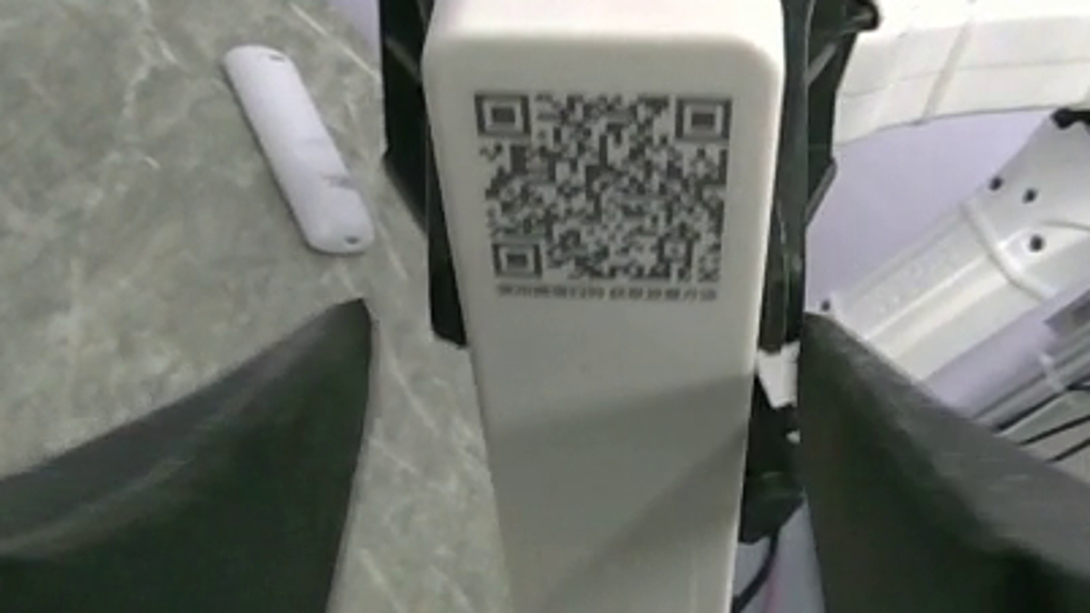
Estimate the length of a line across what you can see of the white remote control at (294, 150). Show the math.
Physical span ≈ 3.7 cm
Opposite edges: (270, 162), (329, 134)
Apparent span = √((329 − 270)² + (162 − 134)²) = 65 px
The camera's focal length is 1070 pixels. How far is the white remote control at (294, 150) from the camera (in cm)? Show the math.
Distance from the camera = focal length × physical span ÷ apparent span = 1070 × 3.7 ÷ 65 = 60.9 cm
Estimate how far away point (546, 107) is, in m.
0.105
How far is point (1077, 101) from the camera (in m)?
0.375
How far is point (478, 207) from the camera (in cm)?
11.4
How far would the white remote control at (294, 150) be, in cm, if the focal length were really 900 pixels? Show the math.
Distance from the camera = focal length × physical span ÷ apparent span = 900 × 3.7 ÷ 65 = 51.2 cm
